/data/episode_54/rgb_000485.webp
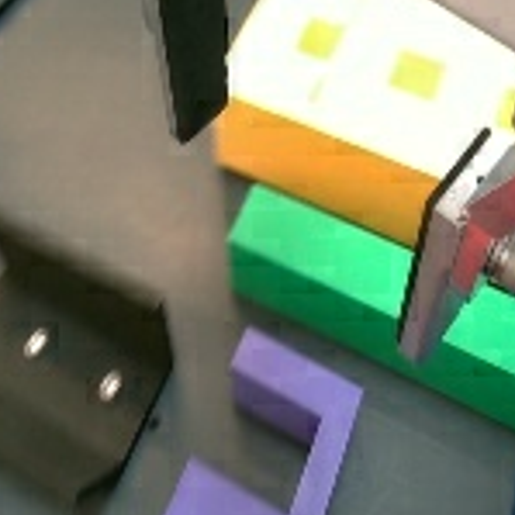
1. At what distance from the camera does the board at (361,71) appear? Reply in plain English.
Its depth is about 35.6 cm.
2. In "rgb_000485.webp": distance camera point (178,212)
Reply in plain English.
It's 36.9 cm away.
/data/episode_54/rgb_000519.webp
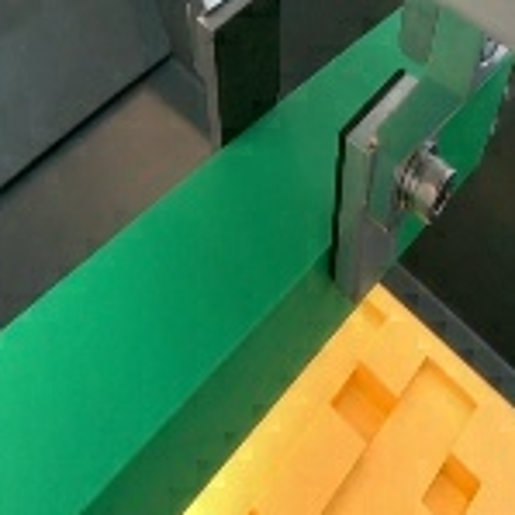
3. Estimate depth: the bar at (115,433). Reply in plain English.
Looks like 9.7 cm.
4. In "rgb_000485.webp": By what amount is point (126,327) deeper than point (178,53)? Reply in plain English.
The gap is 13.1 cm.
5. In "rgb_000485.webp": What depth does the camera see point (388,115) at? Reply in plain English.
Point (388,115) sits about 33.6 cm away.
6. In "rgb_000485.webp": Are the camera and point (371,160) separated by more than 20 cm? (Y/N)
Y
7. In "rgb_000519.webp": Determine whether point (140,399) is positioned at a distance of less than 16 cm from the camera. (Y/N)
Y
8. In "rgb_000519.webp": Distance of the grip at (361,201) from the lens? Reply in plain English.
Maybe 11.2 cm.
